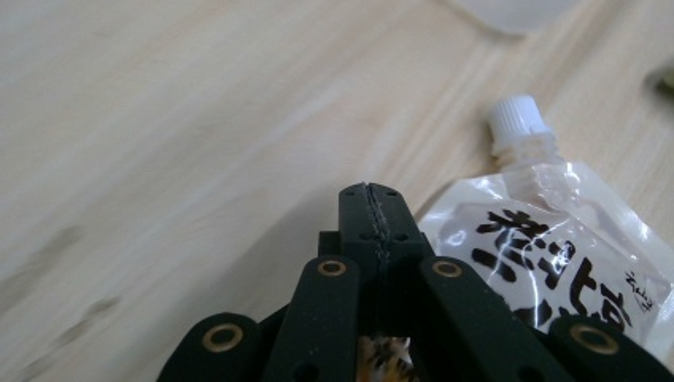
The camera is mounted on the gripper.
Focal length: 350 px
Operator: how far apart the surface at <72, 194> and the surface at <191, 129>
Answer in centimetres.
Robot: 4.5cm.
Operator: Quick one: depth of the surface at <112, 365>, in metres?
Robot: 0.103m.
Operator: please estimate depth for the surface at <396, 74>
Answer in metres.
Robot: 0.143m.
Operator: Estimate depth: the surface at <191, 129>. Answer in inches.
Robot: 5.0in.
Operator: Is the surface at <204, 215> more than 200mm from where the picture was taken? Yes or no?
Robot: No.
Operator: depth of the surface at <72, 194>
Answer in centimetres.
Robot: 11.7cm.
